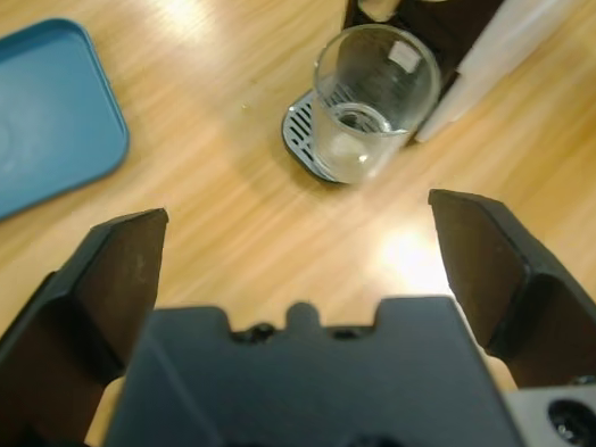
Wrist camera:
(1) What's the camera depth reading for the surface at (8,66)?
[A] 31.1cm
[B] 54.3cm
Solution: [A] 31.1cm
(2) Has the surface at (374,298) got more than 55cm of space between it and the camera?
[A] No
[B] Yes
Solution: [A] No
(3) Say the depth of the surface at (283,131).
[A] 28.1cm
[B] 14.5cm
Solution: [A] 28.1cm
